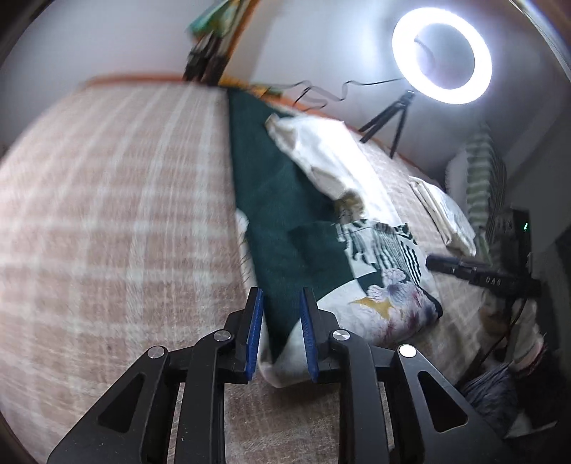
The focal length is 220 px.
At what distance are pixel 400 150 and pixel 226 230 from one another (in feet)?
2.28

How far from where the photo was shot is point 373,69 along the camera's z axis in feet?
1.23

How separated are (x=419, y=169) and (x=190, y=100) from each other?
76.7cm

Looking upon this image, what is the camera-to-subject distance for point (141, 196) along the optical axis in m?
0.15

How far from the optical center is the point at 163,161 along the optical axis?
177 mm

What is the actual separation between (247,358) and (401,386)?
54 mm

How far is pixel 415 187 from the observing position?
0.42m

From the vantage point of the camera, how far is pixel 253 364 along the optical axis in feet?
0.23

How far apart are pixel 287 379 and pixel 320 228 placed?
0.12 meters

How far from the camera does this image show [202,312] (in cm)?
12.3

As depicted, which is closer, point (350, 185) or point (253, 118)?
point (350, 185)

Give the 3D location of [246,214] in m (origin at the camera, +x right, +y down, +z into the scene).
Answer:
(-0.029, -0.019, 0.176)

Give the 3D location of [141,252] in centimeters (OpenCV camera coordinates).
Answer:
(-9.5, 1.0, 12.6)

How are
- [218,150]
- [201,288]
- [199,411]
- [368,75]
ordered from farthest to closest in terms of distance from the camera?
[368,75], [218,150], [201,288], [199,411]

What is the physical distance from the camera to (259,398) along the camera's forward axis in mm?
105

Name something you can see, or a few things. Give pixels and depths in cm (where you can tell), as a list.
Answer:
- ring light [441, 59]
- bed [106, 213]: 12.6 cm

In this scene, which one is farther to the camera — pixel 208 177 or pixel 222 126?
pixel 222 126

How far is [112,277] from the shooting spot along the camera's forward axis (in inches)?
4.21
